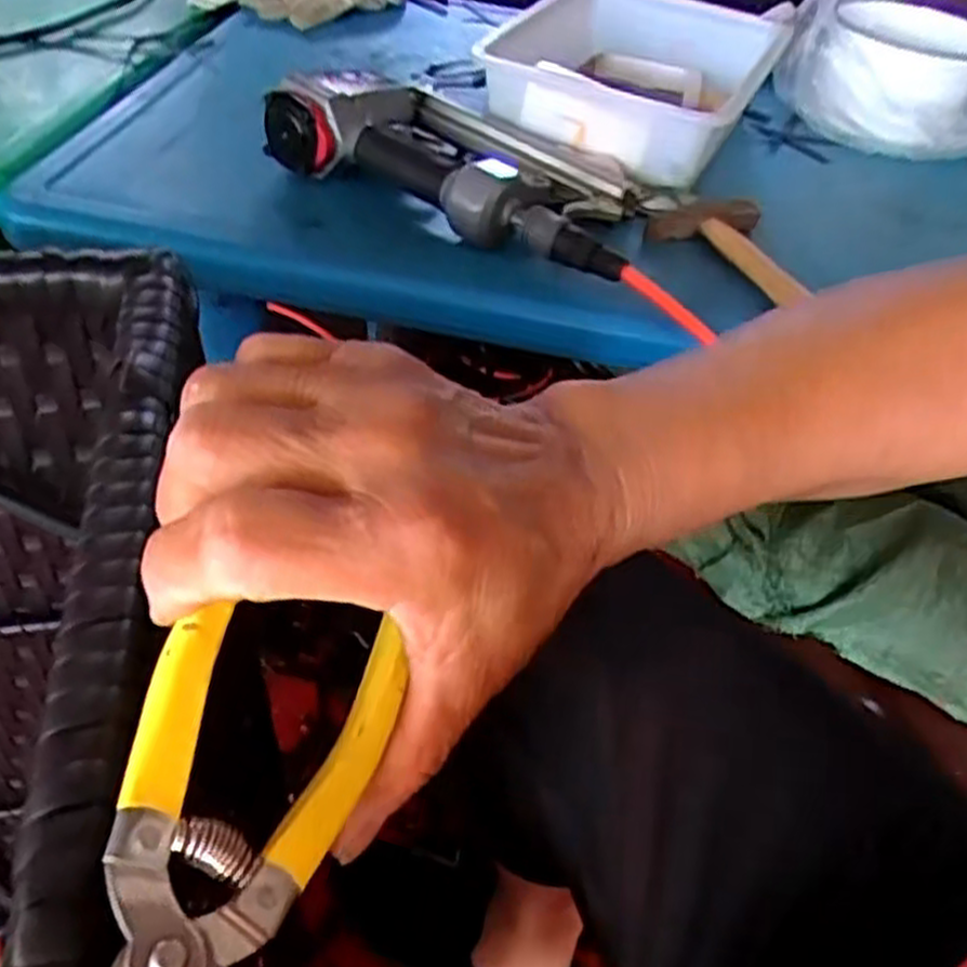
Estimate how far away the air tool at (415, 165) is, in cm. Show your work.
Opposite edges: (263, 113), (627, 261)
True size across the line of sight ≈ 28.2 cm
Apparent size = √((627 - 263)² + (261 - 113)²) = 393 px
Focal length ≈ 850 px
Depth = focal length × true size / apparent size = 850 × 28.2 / 393 = 61.0 cm
